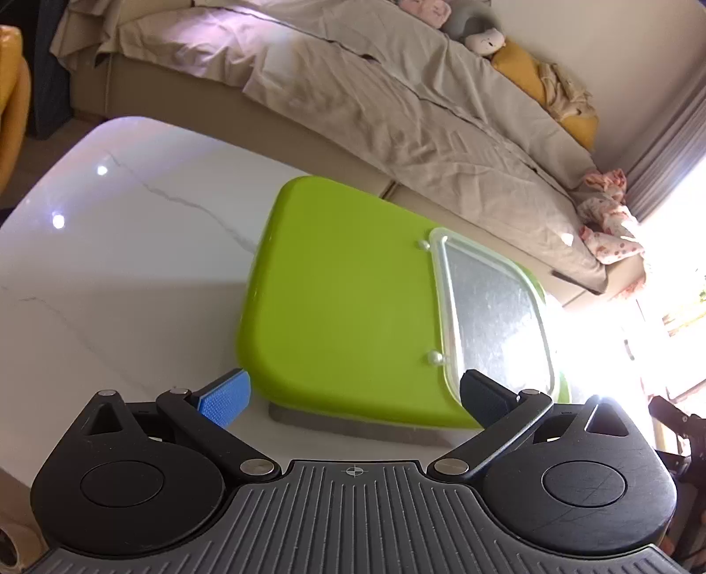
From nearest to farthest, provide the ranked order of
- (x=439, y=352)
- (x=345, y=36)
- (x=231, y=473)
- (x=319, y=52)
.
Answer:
1. (x=231, y=473)
2. (x=439, y=352)
3. (x=319, y=52)
4. (x=345, y=36)

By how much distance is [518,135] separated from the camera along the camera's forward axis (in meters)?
1.30

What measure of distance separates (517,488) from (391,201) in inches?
41.44

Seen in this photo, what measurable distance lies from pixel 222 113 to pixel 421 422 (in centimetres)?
92.4

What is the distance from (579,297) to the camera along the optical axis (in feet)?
4.21

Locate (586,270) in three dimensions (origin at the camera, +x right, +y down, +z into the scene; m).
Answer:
(0.983, -0.080, 1.132)

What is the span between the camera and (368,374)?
0.748 ft

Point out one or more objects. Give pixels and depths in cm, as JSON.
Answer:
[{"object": "white marble table", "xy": [110, 264], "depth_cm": 31.0}, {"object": "lime-green lid", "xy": [344, 304], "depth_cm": 25.1}]

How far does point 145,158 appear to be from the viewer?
41.0 centimetres

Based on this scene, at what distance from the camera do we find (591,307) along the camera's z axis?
1322mm

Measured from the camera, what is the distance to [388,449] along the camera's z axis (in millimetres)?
354

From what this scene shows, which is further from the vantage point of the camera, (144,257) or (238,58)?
(238,58)

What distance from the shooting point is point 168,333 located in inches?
12.20

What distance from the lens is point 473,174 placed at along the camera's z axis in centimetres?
93.5

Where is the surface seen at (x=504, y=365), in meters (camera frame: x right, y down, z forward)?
(0.149, 0.074, 0.294)

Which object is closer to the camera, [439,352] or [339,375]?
[339,375]

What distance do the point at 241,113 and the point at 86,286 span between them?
71.3cm

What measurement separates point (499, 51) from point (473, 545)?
5.545 feet
